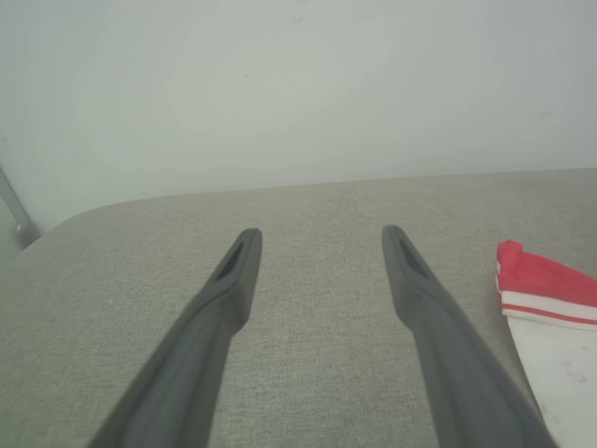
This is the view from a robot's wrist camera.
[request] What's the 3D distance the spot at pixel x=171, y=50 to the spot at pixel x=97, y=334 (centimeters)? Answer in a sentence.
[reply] The spot at pixel x=171, y=50 and the spot at pixel x=97, y=334 sit about 51.0 centimeters from each other.
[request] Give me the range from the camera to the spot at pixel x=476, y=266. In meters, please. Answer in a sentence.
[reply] Relative to the camera, the spot at pixel x=476, y=266 sits at a depth of 0.283 meters.
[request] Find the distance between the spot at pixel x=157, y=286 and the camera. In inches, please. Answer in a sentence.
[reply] Seen from the camera, the spot at pixel x=157, y=286 lies at a depth of 12.3 inches.
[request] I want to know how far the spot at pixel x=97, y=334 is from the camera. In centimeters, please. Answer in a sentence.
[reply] The distance between the lens and the spot at pixel x=97, y=334 is 27.4 centimeters.
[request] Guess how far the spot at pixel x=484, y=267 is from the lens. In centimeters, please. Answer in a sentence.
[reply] The range from the camera to the spot at pixel x=484, y=267 is 28.1 centimeters.
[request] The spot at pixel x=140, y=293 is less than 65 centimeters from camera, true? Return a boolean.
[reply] True
